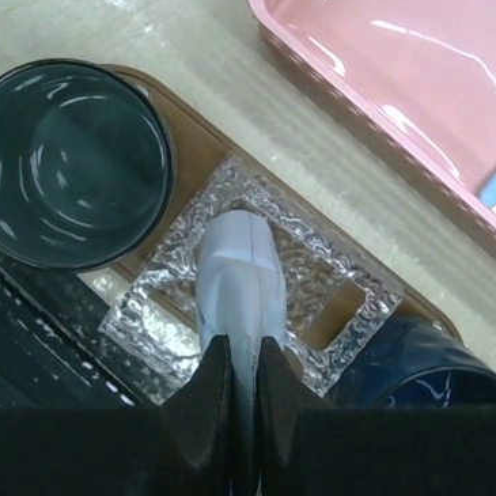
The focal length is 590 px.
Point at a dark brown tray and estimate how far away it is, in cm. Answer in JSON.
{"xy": [195, 139], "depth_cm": 33.6}
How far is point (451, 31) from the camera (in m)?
0.361
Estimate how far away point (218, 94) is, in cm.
35.9
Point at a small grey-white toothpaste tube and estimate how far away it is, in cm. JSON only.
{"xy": [239, 273], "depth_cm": 17.3}
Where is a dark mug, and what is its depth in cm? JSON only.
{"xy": [64, 163], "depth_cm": 32.2}
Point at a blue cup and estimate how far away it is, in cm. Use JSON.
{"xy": [419, 363], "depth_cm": 27.2}
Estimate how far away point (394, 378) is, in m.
0.268
